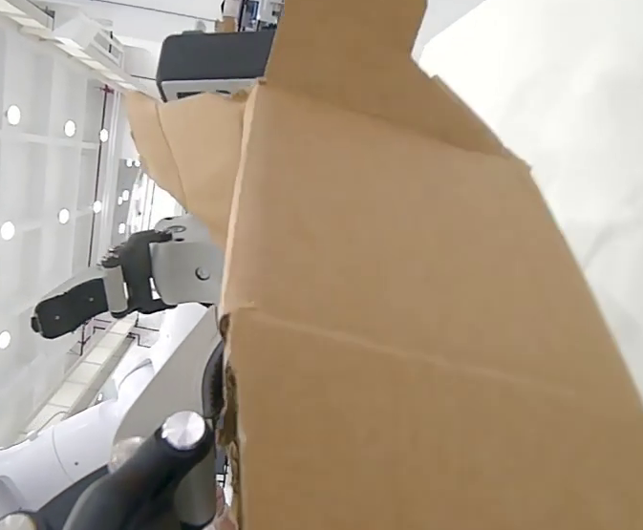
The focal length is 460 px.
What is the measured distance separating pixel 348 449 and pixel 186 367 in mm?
52

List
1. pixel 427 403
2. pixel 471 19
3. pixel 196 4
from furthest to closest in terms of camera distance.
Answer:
1. pixel 196 4
2. pixel 471 19
3. pixel 427 403

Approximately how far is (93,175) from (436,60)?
292.30 inches

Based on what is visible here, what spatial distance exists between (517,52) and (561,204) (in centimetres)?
17.0

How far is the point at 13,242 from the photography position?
5381mm

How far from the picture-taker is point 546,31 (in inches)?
15.85

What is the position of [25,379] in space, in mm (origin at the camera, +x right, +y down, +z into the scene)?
(-3970, 1516, 5475)

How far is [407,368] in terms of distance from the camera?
65mm

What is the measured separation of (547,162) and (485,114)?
0.402ft

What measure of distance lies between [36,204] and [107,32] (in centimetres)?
242.4

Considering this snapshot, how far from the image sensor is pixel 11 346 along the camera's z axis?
543.2cm

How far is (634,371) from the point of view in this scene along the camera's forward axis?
0.270 metres

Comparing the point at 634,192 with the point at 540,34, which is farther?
the point at 540,34

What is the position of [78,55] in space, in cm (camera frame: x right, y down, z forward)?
(-318.8, -277.5, 571.9)

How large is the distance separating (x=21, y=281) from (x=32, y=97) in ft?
7.864

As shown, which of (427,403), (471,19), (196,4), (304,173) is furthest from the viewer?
(196,4)

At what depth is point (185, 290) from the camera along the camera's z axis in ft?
0.802

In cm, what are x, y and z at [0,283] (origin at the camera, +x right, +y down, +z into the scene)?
(-405.0, 20.1, 519.1)

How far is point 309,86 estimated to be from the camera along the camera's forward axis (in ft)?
0.336

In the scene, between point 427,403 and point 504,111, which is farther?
point 504,111

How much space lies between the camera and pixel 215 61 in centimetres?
21.2

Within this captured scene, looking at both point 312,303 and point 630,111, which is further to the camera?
point 630,111

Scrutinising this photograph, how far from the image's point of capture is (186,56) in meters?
0.213
